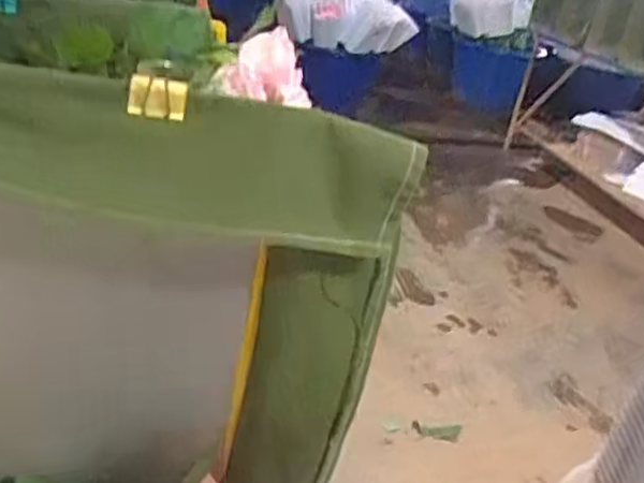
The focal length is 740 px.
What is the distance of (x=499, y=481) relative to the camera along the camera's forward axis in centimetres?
179.4

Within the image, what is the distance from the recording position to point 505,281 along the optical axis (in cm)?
261.3

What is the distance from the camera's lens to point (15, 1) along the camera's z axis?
1.964ft

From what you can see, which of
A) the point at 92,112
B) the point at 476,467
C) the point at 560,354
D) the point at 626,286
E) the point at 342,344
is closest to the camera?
the point at 92,112

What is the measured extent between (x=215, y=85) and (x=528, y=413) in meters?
1.74

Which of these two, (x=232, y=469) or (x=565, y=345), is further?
(x=565, y=345)

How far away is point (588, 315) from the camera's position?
8.275 ft

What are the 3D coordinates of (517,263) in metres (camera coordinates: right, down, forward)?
(0.704, 0.079, 2.708)

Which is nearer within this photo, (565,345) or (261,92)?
(261,92)

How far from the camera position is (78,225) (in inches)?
16.84

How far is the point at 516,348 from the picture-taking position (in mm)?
2311

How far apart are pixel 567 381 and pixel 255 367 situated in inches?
72.92

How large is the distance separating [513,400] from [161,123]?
6.077 feet

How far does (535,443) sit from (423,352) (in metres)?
0.41

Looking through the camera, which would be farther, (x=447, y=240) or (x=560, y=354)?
(x=447, y=240)

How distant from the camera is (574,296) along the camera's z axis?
2.58 meters

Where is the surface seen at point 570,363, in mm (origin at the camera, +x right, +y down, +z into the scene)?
(745, 366, 2265)

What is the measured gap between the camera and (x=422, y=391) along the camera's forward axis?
6.765ft

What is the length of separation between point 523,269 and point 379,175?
233.4cm

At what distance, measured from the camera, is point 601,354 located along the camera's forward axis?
2345mm

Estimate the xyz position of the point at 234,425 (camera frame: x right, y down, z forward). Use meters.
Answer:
(-0.065, 0.136, 0.547)

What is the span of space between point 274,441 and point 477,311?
1.94m

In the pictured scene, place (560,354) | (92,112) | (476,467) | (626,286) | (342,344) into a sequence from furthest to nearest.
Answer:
(626,286), (560,354), (476,467), (342,344), (92,112)
